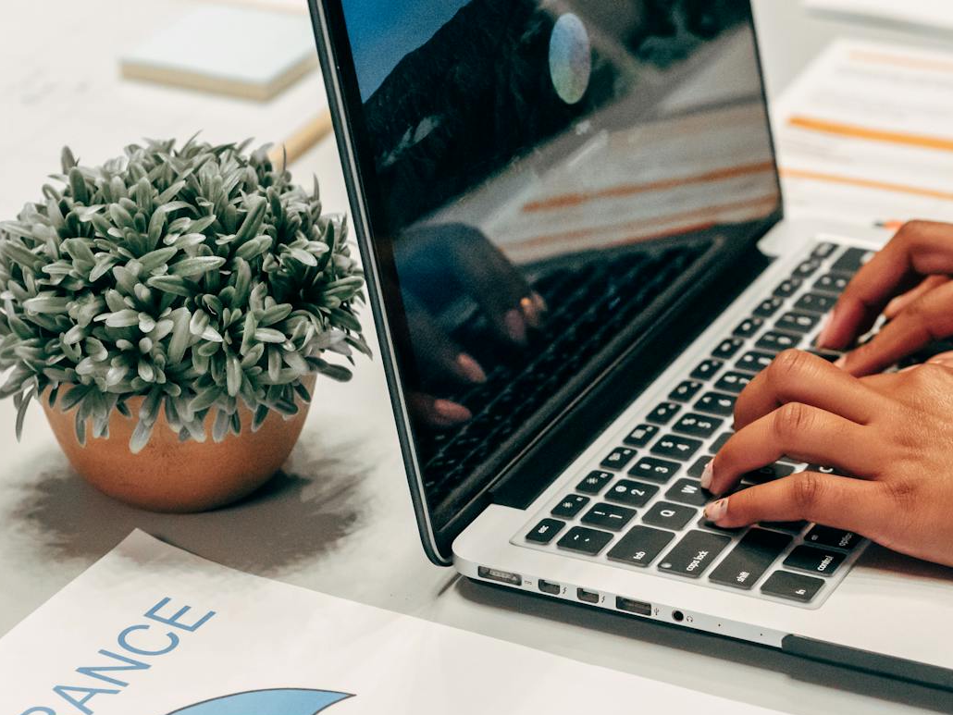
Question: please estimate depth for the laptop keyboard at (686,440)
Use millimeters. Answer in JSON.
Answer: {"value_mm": 915}

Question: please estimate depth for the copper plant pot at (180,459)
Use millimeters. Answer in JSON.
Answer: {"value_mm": 898}

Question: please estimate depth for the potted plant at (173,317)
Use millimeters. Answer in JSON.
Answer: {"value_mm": 856}

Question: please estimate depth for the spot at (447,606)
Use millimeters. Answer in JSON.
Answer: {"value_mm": 870}

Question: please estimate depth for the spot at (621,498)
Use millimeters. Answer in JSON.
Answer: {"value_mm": 883}

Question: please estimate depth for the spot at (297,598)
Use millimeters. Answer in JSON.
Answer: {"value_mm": 875}

